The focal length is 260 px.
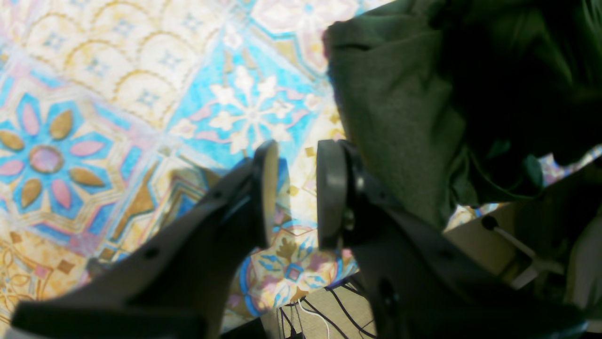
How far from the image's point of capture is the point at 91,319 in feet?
0.124

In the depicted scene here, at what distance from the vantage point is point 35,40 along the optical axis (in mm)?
140

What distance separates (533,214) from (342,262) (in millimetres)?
1895

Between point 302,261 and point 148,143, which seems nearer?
point 148,143

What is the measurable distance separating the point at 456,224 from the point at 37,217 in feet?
1.106

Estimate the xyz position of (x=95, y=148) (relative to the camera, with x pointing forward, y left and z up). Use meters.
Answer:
(0.155, 0.129, 0.014)

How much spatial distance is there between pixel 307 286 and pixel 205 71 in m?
0.184

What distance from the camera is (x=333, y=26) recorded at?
0.627 ft

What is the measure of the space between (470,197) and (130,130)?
11.17 inches

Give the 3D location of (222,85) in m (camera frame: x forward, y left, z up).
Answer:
(0.176, 0.058, 0.060)

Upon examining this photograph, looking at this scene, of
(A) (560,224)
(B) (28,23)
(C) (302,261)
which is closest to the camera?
(B) (28,23)

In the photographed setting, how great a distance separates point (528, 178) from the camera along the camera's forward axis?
23.5 cm

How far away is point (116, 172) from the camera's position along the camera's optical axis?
16.1 centimetres

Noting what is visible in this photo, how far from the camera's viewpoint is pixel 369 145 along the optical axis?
0.196 metres

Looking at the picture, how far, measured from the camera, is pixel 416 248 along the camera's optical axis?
0.063 m

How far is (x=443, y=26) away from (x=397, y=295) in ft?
0.706

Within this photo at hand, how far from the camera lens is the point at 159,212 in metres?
0.171

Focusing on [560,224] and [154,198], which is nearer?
[154,198]

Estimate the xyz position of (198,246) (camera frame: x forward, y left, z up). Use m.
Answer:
(0.068, 0.029, -0.020)

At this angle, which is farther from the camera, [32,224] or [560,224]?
[560,224]

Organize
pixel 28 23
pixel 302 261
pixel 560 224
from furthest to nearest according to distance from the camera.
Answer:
pixel 560 224, pixel 302 261, pixel 28 23

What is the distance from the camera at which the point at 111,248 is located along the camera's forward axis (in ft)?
0.539

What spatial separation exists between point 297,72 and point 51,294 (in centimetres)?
21.8
